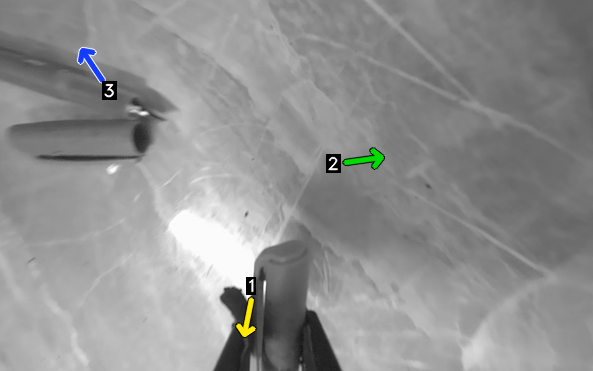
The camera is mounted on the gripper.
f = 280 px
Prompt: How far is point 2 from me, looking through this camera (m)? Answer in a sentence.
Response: Point 2 sits about 0.111 m away.

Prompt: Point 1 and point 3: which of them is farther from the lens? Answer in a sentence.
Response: Point 3, it's more distant.

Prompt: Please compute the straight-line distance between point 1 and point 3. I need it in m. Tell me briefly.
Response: About 0.119 m.

